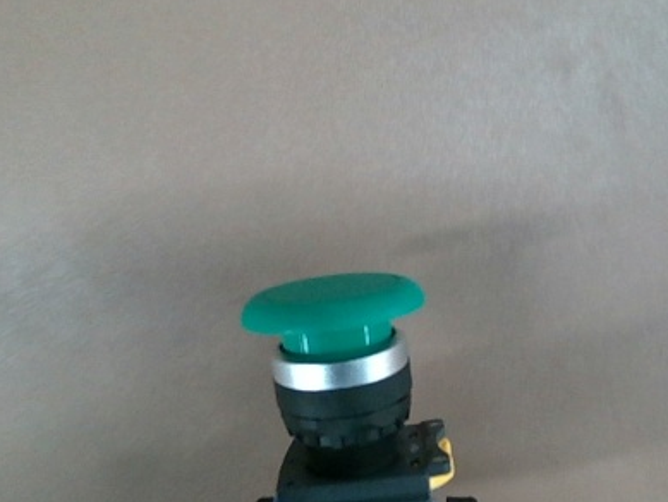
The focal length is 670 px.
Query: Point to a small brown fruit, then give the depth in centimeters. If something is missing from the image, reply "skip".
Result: skip
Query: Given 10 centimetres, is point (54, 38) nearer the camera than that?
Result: No.
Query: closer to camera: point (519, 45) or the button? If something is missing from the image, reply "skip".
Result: The button.
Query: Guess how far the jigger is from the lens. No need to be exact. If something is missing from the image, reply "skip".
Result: skip
